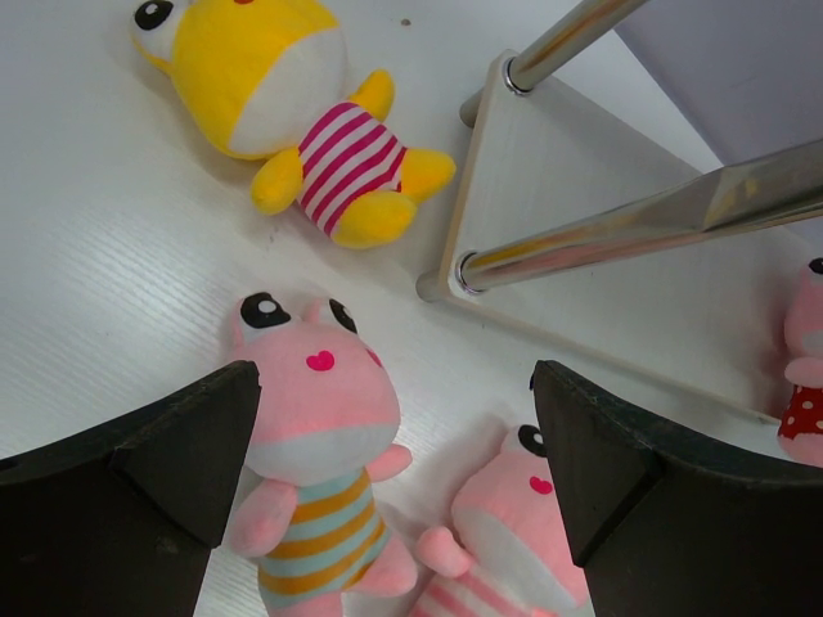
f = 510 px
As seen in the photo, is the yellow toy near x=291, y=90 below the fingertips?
No.

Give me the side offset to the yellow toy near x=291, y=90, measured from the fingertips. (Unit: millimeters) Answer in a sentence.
Measured sideways from the fingers, the position of the yellow toy near x=291, y=90 is 65 millimeters to the left.

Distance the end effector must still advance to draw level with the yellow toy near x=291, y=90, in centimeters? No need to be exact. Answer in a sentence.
Looking down the gripper's axis, the fingertips are behind the yellow toy near x=291, y=90 by 20 centimeters.

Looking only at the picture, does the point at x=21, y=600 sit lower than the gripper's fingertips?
Yes.

